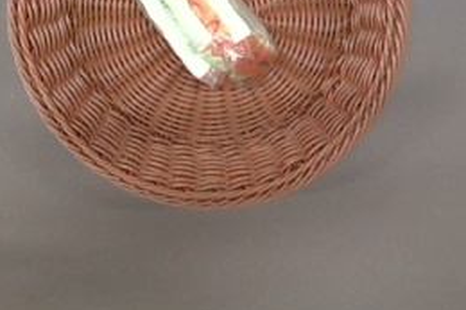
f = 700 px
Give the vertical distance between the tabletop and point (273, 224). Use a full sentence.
Relative to the tabletop, the height of point (273, 224) is 0.0 in.
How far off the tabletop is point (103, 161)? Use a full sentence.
Relative to the tabletop, the height of point (103, 161) is 2.1 in.
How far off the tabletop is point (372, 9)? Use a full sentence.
Point (372, 9) is 1.6 in above the tabletop.
